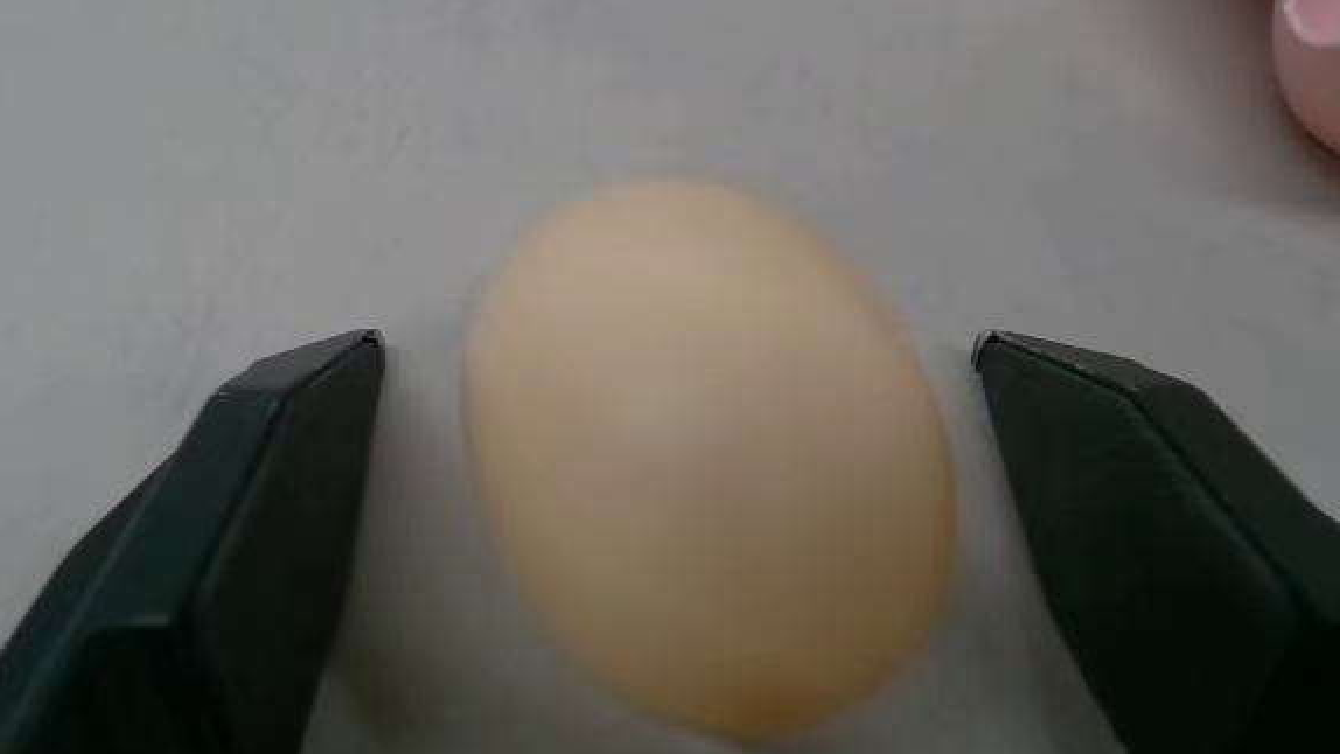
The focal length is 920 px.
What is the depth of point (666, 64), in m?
0.138
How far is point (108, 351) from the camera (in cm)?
10.4
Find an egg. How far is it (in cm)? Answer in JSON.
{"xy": [710, 454], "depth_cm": 7.5}
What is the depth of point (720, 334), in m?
0.081
